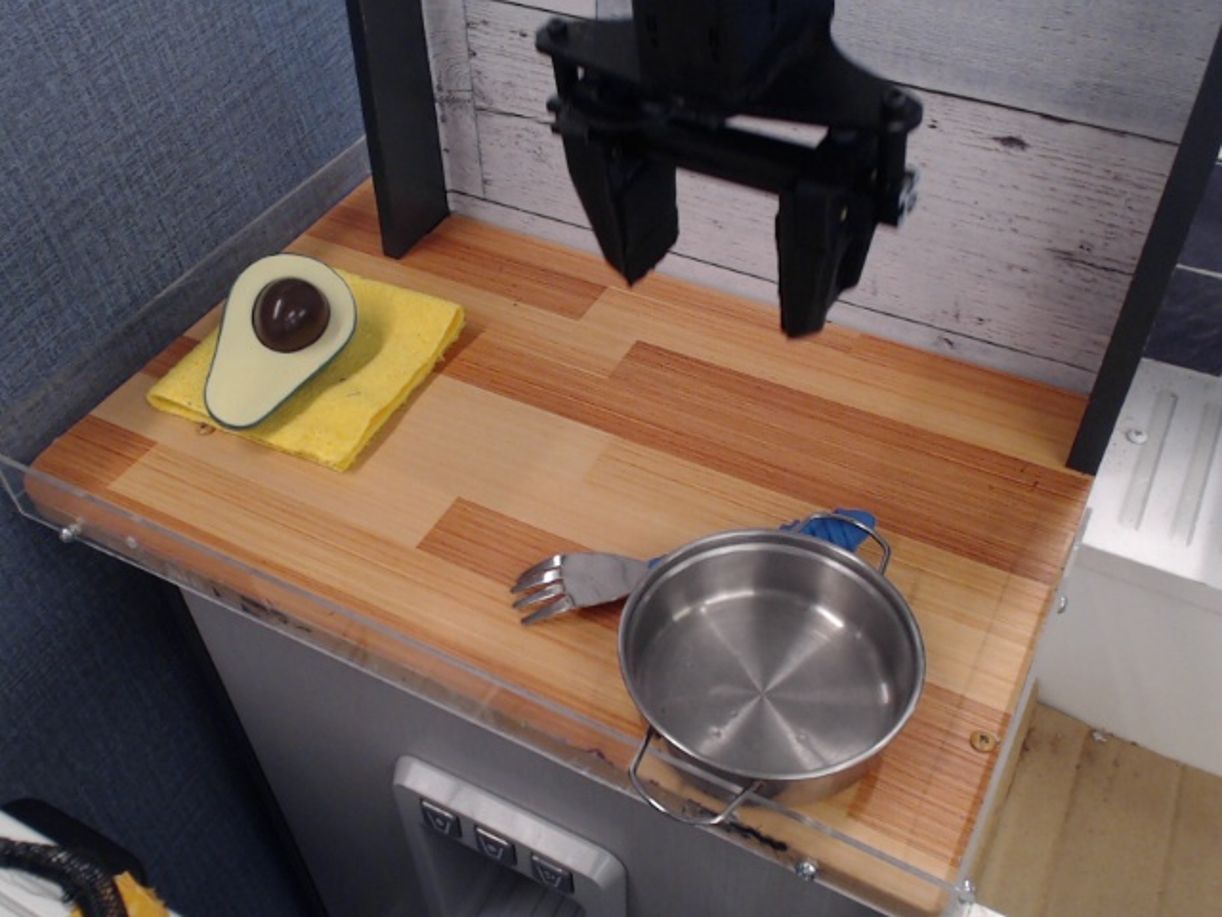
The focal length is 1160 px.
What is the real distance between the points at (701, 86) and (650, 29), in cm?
1.7
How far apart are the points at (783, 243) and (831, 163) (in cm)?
2.3
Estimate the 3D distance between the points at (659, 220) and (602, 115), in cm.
4.3
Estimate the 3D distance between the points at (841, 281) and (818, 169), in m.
0.049
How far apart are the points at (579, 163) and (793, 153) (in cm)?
5.7
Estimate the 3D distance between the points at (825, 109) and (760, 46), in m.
0.021
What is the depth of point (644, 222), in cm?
32.2
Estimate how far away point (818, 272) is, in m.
0.279
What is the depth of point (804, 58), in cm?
27.0
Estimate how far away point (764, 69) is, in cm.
26.4
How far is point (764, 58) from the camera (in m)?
0.262
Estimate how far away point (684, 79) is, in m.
0.264
